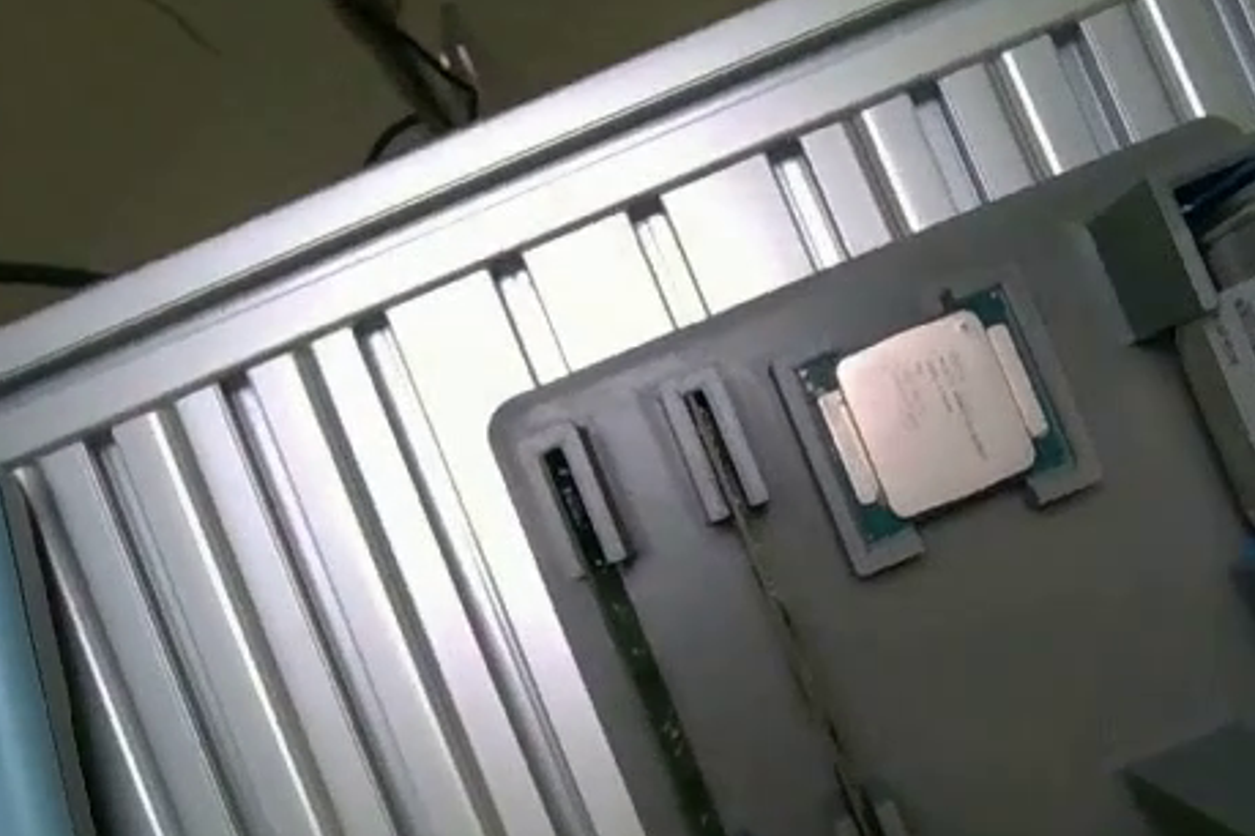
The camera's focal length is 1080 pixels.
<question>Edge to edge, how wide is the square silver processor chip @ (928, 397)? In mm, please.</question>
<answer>approx. 38mm</answer>
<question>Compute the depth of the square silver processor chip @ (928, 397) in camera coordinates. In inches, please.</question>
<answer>approx. 10.2in</answer>
